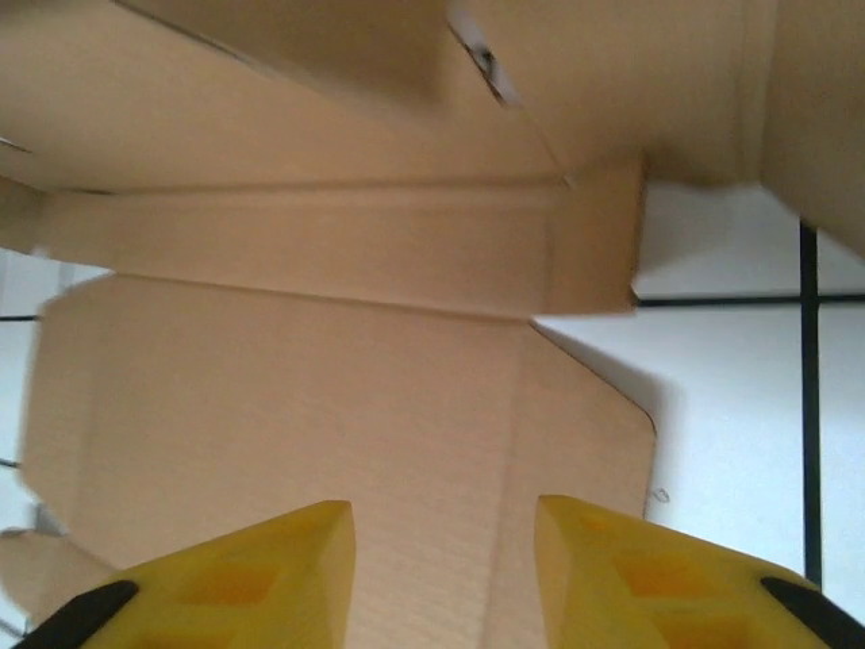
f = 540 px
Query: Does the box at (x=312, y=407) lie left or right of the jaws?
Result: left
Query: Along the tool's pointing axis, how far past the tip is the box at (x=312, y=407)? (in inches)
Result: 4.9 in
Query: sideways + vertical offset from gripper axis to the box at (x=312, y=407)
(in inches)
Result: 2.1 in left, 2.4 in down
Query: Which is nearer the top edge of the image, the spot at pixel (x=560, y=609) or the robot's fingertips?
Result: the robot's fingertips
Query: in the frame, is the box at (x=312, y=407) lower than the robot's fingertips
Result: no
